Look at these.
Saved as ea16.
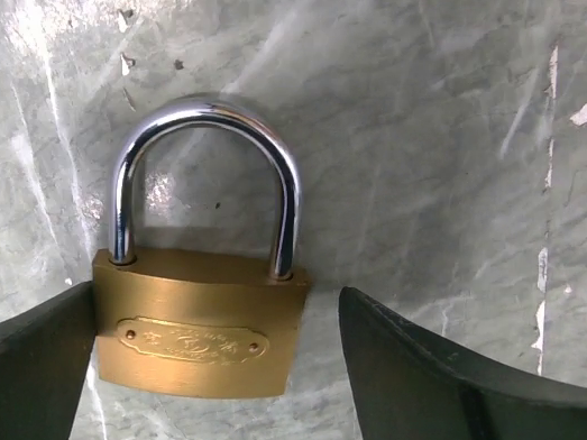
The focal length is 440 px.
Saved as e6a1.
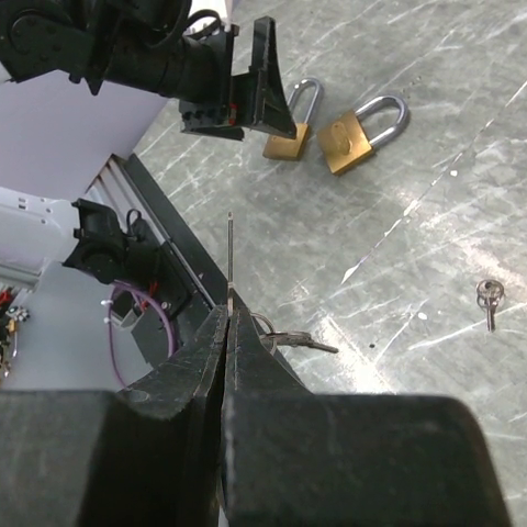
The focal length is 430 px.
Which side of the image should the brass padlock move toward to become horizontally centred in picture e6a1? Left
